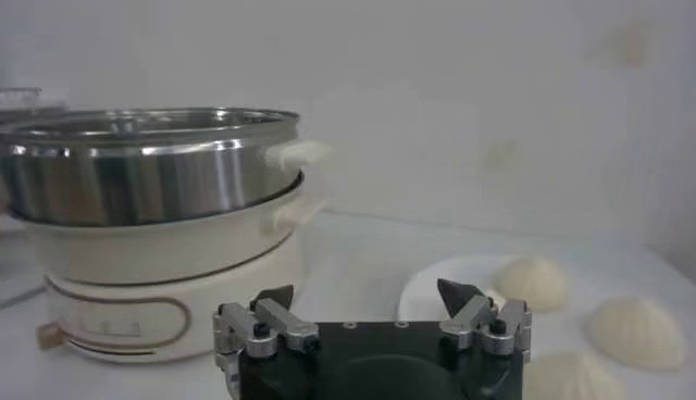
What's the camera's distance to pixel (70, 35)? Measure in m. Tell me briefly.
Looking through the camera, pixel (70, 35) is about 0.793 m away.
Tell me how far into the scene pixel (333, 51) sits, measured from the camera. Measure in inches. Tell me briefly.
Pixel (333, 51) is at a depth of 25.1 in.
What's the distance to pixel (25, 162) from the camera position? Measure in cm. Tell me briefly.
The range from the camera to pixel (25, 162) is 26.8 cm.
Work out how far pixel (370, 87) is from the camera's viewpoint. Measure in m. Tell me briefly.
Looking through the camera, pixel (370, 87) is about 0.640 m away.
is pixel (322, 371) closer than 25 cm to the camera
yes
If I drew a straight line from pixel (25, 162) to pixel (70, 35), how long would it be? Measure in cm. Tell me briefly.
distance from pixel (25, 162) to pixel (70, 35) is roughly 73.4 cm
